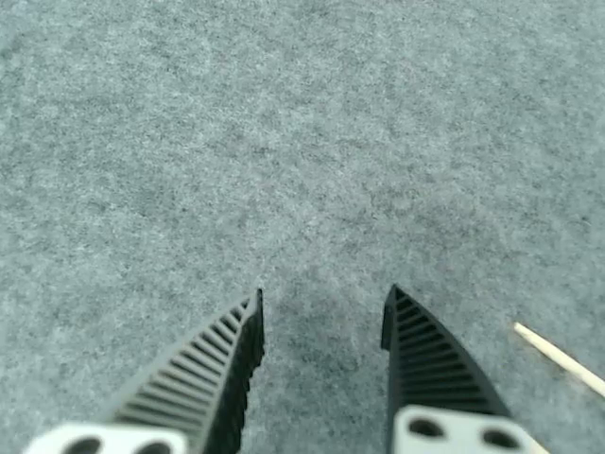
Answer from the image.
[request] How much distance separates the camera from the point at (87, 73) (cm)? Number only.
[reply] 19.1
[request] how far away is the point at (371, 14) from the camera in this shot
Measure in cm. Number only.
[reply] 23.1
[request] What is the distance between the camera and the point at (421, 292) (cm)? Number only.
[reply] 18.2
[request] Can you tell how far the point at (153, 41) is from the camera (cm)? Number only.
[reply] 20.2
